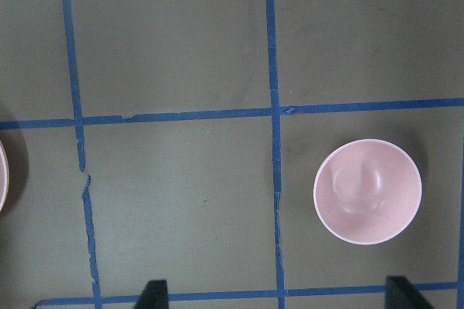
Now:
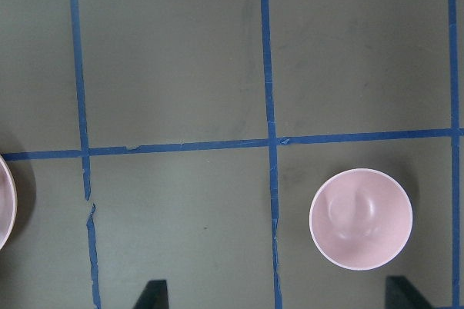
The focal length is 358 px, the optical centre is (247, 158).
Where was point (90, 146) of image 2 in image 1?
[83, 115]
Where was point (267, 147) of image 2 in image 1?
[270, 117]
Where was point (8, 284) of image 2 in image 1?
[3, 256]
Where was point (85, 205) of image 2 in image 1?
[80, 177]
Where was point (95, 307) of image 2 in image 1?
[93, 280]
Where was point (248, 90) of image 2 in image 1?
[250, 55]
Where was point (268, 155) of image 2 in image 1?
[271, 125]
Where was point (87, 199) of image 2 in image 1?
[82, 170]
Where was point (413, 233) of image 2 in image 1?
[421, 207]
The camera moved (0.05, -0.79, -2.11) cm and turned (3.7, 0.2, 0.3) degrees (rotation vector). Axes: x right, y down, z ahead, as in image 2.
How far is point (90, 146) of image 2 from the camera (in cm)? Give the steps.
Same point in image 1: (83, 115)
Lens distortion: small
Without the rotation = (83, 115) rotated by (-3.7, -0.2, -0.3) degrees = (82, 139)
Shift in x = 82 − 90 = -8 px, too small to triangulate
Depth by eye ≈ 46.1 cm
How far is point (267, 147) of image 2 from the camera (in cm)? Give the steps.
Same point in image 1: (270, 117)
Lens distortion: small
Without the rotation = (270, 117) rotated by (-3.7, -0.2, -0.3) degrees = (268, 140)
Shift in y = 140 − 147 = -7 px, too small to triangulate
Depth by eye ≈ 46.0 cm
